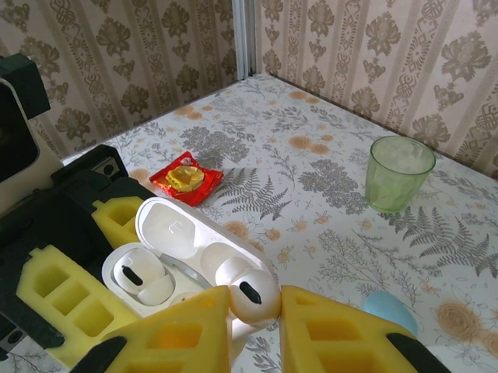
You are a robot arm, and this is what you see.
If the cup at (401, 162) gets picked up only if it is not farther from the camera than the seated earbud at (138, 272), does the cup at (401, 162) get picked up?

no

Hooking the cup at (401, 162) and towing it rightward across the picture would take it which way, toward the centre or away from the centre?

away from the centre

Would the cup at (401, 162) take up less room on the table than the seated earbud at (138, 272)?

no

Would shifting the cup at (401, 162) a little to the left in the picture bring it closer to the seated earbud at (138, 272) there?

yes

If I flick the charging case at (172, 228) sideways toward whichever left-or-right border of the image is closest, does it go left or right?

left

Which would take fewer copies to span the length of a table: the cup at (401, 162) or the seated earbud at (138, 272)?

the cup

